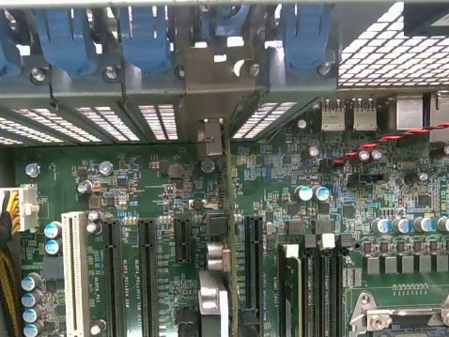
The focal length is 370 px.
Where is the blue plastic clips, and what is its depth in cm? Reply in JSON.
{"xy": [145, 38], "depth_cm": 9.1}
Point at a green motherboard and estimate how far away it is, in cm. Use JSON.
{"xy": [351, 211], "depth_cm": 21.9}
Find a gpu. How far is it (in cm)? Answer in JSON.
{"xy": [217, 286], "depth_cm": 15.6}
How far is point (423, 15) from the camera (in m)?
0.083
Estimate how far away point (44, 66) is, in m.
0.103
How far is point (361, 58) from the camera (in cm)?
14.0
